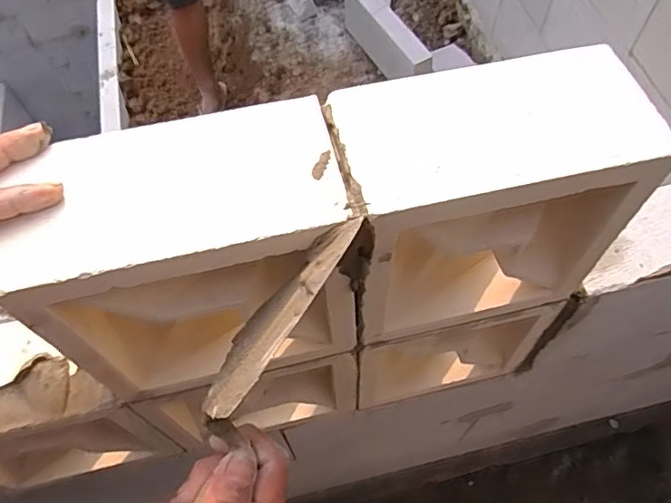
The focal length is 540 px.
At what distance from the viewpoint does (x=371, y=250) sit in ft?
1.085

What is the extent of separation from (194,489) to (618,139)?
0.340 metres

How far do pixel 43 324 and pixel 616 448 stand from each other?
4.095ft

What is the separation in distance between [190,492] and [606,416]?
100.9cm

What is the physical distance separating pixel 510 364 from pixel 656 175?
0.337 metres

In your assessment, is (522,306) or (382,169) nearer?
(382,169)

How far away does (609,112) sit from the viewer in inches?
13.18

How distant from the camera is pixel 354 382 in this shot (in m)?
0.540

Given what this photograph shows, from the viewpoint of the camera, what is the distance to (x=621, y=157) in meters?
0.314

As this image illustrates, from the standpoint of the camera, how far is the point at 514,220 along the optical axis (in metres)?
0.359

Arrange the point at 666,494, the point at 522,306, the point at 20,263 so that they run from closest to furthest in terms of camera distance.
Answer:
the point at 20,263, the point at 522,306, the point at 666,494

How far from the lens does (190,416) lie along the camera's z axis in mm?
502

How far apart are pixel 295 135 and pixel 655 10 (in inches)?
40.22

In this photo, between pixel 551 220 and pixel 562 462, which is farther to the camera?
pixel 562 462

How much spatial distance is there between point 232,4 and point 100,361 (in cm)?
194.3

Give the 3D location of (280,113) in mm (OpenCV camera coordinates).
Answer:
(-35, -87, 345)

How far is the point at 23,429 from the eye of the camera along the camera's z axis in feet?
1.472

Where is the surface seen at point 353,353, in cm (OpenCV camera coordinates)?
(1.6, 9.1, 47.7)

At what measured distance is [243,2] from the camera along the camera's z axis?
1993 mm

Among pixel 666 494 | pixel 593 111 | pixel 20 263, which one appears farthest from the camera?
pixel 666 494

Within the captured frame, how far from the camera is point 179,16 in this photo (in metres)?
2.197

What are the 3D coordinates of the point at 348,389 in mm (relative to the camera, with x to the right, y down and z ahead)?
(14, 142, 555)

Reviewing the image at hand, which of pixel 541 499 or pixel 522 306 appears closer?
pixel 522 306
